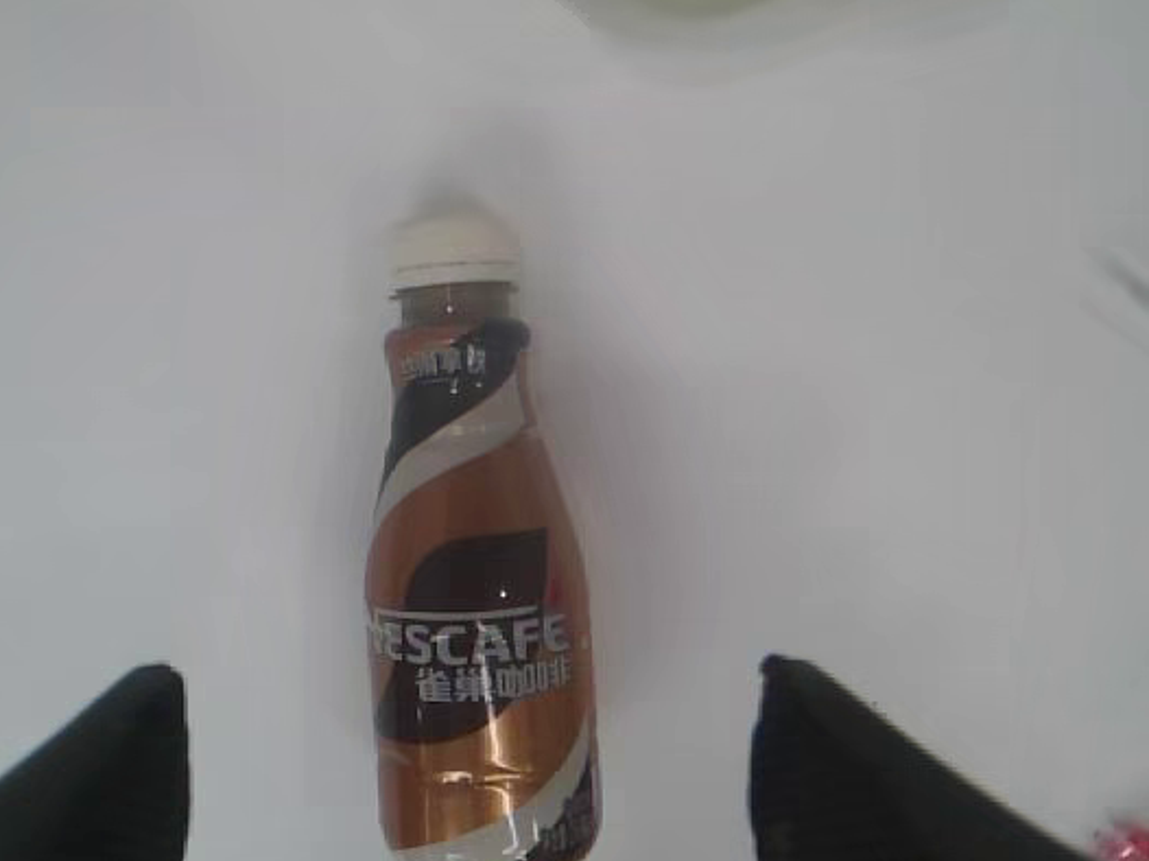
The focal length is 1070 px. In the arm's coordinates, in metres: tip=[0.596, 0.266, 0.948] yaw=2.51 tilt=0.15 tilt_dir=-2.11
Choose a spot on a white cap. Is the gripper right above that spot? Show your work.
White cap: at (457, 252)
Spot straight below the gripper: (472, 461)
Gap right in the image ≈ -0.004 m
Gap up in the image ≈ 0.049 m
Image right, in the arm's axes = (cos(yaw), sin(yaw)) = (cos(2.51), sin(2.51)) = (-0.807, 0.590)
Image up, in the arm's axes = (-sin(yaw), cos(yaw)) = (-0.590, -0.807)
Move = gap right · image right + gap up · image up = -0.004 · (-0.807, 0.590) + 0.049 · (-0.590, -0.807) = (-0.026, -0.042) m
Goal = tip + move = (0.596, 0.266) + (-0.026, -0.042) = (0.570, 0.224) m
Distance to move = √((-0.026)² + (-0.042)²) = 0.049 m
Lined up (within 0.02 m)? 0.049 ≥ 0.02, so no
